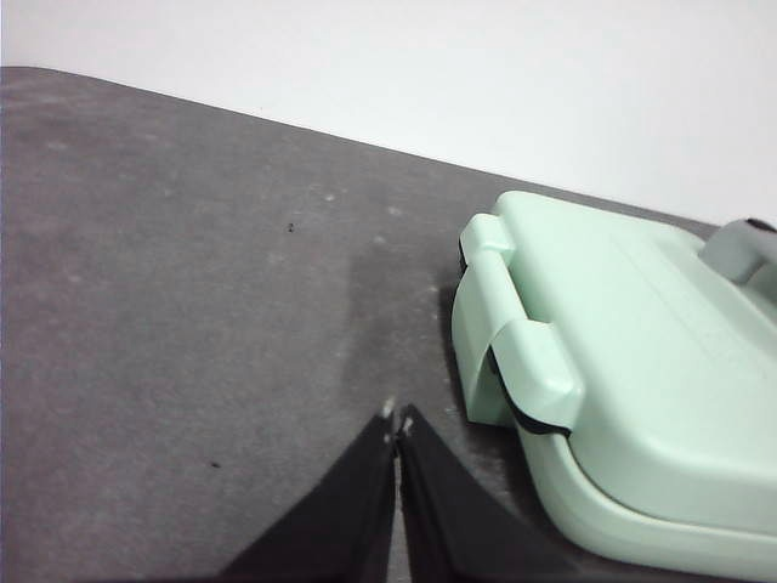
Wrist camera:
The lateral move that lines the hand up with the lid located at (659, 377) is 11.2 centimeters to the right.
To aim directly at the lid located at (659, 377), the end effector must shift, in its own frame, down.
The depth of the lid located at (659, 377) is 23.8 centimeters.
